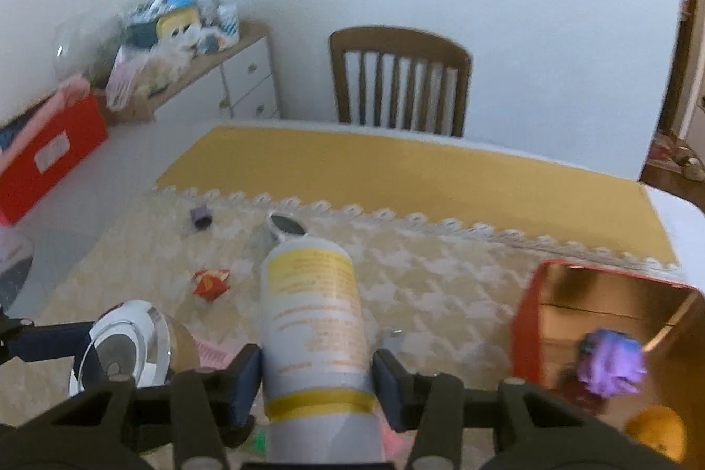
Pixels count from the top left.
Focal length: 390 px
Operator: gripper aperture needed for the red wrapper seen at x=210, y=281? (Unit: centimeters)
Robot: ~3.3 cm
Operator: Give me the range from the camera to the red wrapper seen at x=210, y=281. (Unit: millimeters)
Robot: ~330 mm
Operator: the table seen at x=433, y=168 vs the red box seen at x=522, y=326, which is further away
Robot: The table
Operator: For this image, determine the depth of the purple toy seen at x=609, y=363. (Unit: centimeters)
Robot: ~19.9 cm
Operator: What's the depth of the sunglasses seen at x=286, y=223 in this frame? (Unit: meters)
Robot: ~0.384 m
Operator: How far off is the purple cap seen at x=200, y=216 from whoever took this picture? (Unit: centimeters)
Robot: ~40.6 cm
